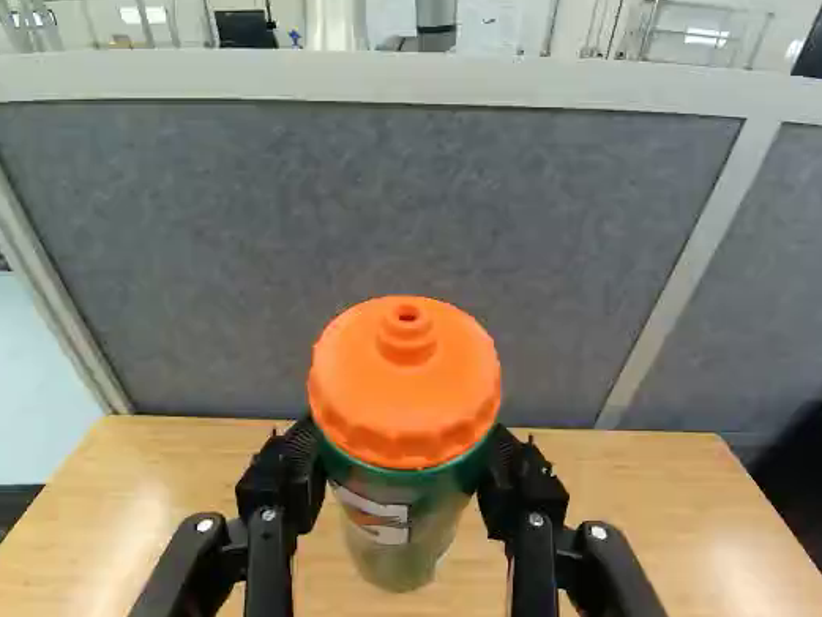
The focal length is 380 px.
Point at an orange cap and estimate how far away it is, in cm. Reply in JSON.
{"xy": [406, 388], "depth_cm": 11.7}
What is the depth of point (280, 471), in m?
0.135
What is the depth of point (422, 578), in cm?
22.2
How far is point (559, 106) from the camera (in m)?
0.376
